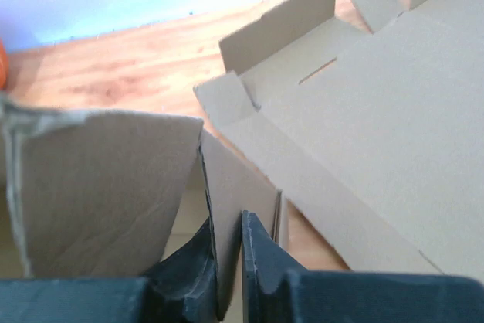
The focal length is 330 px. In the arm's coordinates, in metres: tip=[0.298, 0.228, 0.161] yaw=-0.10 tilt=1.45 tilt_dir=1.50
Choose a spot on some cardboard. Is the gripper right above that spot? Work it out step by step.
Cardboard: pixel (401, 129)
Going straight down, the gripper lands at: (267, 302)
Offset right in the picture ≈ 0.145 m
Offset up in the picture ≈ 0.161 m
Picture right, in the arm's axes = (cos(yaw), sin(yaw)) = (cos(-0.10), sin(-0.10)) = (0.995, -0.100)
Picture up, in the arm's axes = (-sin(yaw), cos(yaw)) = (0.100, 0.995)
Move = offset right × picture right + offset up × picture up = 0.145 × (0.995, -0.100) + 0.161 × (0.100, 0.995) = (0.160, 0.146) m
Target = tip + move = (0.298, 0.228) + (0.160, 0.146) = (0.458, 0.374) m
Distance to move = √(0.160² + 0.146²) = 0.217 m
Lined up (within 0.02 m)? 0.217 ≥ 0.02, so no
